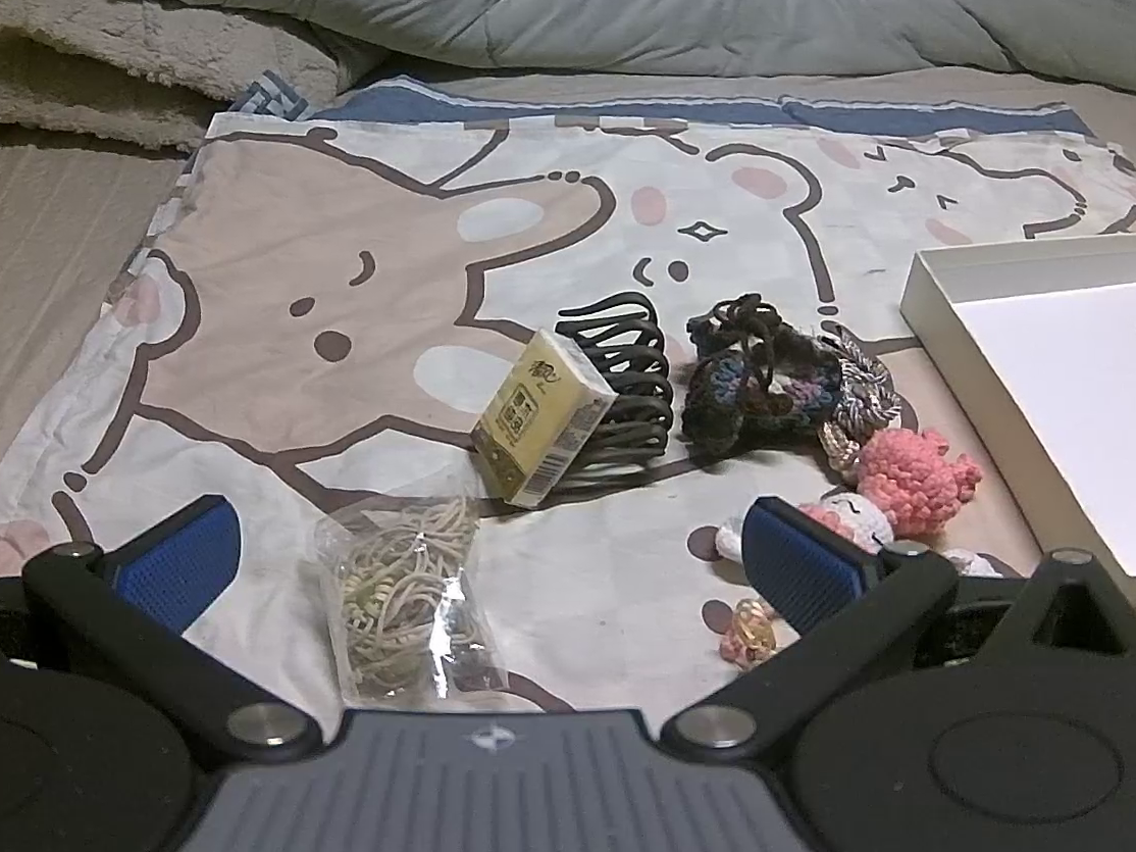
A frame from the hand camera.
in the frame, does the small amber bead sit left or right of the small yellow box located at (545, 417)?
Answer:
right
Which side of the image would the striped scrunchie located at (861, 386) move toward on its way to the small yellow box located at (545, 417), the left or the right?
Answer:
left
From the viewpoint of the camera, is the small yellow box located at (545, 417) to the right or left of the dark crochet scrunchie located at (753, 383)?
Answer:
left
Down or up in the picture: which way must the small amber bead go to end up at the dark crochet scrunchie located at (753, 383)?
Answer:
up
